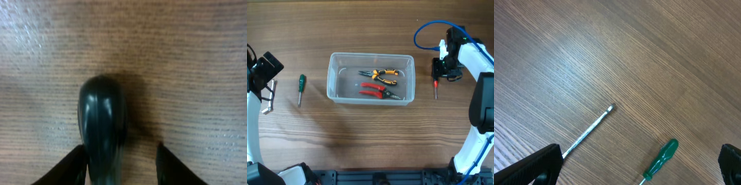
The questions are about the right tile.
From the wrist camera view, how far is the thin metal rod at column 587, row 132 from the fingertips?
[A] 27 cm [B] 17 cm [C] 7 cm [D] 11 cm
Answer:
[B] 17 cm
